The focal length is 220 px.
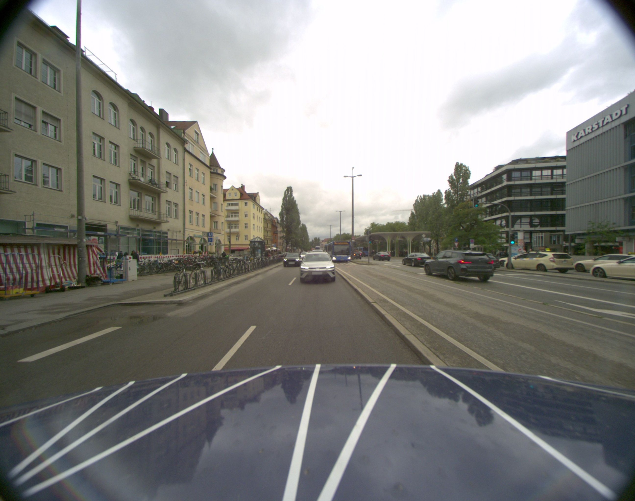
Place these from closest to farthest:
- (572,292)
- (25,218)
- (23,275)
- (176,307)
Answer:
(176,307), (23,275), (572,292), (25,218)

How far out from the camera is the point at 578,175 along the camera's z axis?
33866mm

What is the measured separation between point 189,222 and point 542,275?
1626 inches

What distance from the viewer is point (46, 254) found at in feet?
29.3

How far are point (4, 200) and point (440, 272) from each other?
2771 cm

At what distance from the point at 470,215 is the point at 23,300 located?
138 ft

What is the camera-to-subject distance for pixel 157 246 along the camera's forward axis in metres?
27.8

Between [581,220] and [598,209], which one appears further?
[581,220]

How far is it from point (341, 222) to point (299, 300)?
6569 cm

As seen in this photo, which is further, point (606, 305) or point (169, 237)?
point (169, 237)

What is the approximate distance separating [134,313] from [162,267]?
37.6 ft

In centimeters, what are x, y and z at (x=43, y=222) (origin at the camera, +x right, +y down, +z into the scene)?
(-2027, -222, 1645)

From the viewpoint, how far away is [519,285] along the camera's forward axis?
11121 mm

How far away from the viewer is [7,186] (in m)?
14.5

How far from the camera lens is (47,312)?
6.32 metres

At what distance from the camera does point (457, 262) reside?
11.3 meters

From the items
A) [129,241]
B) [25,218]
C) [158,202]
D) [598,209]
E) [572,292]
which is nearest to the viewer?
[572,292]

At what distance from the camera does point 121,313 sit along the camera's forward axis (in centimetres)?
638

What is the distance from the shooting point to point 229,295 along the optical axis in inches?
350

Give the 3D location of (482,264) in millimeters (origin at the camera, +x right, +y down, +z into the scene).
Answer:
(7378, 532, 10021)

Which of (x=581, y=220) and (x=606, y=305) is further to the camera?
(x=581, y=220)

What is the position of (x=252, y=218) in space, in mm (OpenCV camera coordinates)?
(-20440, -10648, 69325)

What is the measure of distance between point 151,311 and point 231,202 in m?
68.8
